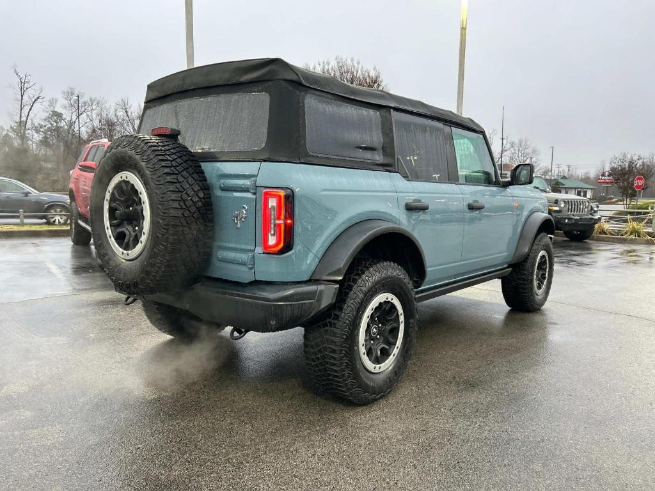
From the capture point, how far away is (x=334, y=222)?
2.88 m

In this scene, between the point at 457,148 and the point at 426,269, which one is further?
the point at 457,148

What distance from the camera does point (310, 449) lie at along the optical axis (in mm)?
2547

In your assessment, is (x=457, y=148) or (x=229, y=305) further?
(x=457, y=148)

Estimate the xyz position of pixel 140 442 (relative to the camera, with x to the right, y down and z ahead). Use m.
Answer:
(-1.01, 1.07, 2.57)

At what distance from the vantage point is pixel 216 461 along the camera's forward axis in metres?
2.42

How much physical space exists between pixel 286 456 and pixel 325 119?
2.00m

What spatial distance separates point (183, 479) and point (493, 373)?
2433mm

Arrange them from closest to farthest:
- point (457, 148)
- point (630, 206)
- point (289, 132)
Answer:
point (289, 132), point (457, 148), point (630, 206)

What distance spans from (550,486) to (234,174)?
7.47 ft

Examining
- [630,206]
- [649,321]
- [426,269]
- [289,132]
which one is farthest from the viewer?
[630,206]

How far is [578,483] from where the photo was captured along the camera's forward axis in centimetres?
230

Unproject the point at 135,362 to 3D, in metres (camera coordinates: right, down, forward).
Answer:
(-1.51, 0.92, 3.76)

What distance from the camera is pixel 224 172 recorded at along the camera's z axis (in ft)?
9.15

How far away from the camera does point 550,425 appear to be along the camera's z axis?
2.87 metres

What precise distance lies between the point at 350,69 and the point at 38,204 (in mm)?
18903

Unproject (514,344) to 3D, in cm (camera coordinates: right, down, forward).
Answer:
(174, 92, 443)

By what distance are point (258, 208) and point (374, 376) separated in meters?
1.35

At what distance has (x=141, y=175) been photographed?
2.70m

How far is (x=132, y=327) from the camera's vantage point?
15.4 ft

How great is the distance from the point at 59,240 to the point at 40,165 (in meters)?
31.2

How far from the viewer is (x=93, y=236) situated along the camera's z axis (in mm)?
3146

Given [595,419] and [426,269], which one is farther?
[426,269]
